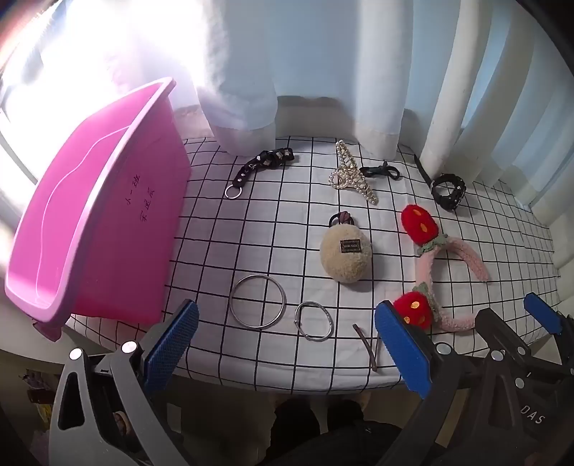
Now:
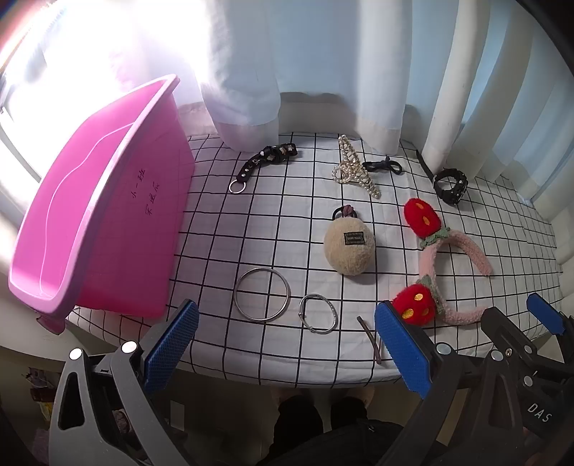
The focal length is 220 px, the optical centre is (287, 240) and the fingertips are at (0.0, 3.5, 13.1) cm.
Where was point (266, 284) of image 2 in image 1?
[262, 291]
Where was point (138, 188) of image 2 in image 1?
[132, 195]
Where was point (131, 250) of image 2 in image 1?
[126, 257]
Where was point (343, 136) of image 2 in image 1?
[341, 141]
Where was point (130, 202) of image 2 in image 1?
[125, 207]
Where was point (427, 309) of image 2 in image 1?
[424, 317]
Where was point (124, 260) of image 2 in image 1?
[119, 267]
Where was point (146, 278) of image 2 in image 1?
[142, 285]
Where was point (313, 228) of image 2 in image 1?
[309, 234]
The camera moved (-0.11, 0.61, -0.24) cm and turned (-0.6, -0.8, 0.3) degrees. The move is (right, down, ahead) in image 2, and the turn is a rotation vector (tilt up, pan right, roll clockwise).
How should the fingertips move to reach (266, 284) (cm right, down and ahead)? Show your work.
In image 1: (262, 291)
Lens distortion: small
Without the rotation = (262, 291) rotated by (0.6, 0.8, -0.3) degrees = (265, 289)
Shift in y = 289 - 284 = 5 px, too small to triangulate
Estimated depth ≈ 28.4 cm
Right of the camera = (x - centre x) × depth / focal length = (266 - 287) × 28.4 / 220 = -2.7 cm
Down from the camera = (y - centre y) × depth / focal length = (284 - 240) × 28.4 / 220 = 5.7 cm
From the fingertips = (right, down, depth) - fingertips = (-2.7, 5.7, 28.4) - (0.0, 3.5, 13.1) = (-2.7, 2.2, 15.3) cm
Between the fingers? no
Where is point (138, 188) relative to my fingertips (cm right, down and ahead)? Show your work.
In image 1: (132, 195)
Lens distortion: too large to triangulate
Estimated depth ≈ 19.8 cm
Right of the camera ≈ -16.5 cm
Down from the camera ≈ -5.8 cm
From the fingertips = (right, down, depth) - fingertips = (-16.5, -5.8, 19.8) - (0.0, 3.5, 13.1) = (-16.5, -9.3, 6.7) cm
Between the fingers? no
